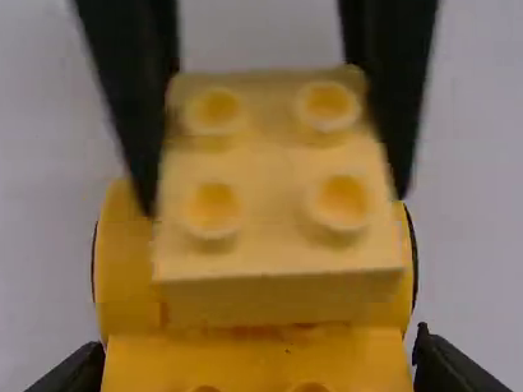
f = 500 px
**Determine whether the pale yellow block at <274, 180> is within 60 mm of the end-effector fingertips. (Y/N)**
Y

